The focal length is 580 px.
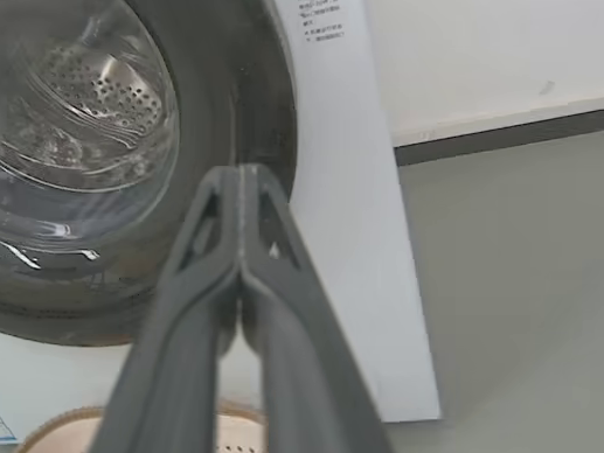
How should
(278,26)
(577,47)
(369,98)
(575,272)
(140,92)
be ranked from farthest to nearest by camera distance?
(577,47) → (575,272) → (140,92) → (369,98) → (278,26)

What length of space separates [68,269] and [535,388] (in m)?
0.54

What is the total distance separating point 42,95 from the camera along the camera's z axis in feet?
1.70

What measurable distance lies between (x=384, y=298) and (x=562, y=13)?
696mm

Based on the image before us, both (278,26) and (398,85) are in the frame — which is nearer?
(278,26)

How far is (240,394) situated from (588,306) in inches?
18.41

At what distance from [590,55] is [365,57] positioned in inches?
30.13

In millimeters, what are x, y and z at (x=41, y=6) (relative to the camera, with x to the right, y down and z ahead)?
(-224, -188, 454)

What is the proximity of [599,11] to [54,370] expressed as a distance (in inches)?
39.50

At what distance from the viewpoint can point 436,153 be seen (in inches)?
45.18

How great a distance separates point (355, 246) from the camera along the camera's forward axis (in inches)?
21.54

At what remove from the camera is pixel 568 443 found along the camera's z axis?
0.67 meters

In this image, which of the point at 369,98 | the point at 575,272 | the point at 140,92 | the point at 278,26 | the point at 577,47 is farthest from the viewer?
the point at 577,47

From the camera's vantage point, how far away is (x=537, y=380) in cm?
73.6

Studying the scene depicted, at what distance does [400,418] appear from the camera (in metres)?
0.69

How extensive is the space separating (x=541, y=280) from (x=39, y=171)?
676mm

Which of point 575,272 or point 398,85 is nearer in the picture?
point 575,272

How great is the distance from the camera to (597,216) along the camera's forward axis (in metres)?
0.94

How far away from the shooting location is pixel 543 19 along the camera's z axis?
1.00 meters

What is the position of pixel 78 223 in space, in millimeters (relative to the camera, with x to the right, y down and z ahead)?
(-231, -2, 575)

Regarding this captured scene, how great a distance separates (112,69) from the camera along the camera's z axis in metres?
0.50

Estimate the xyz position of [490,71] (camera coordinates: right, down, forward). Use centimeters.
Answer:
(33.2, -27.9, 105.8)
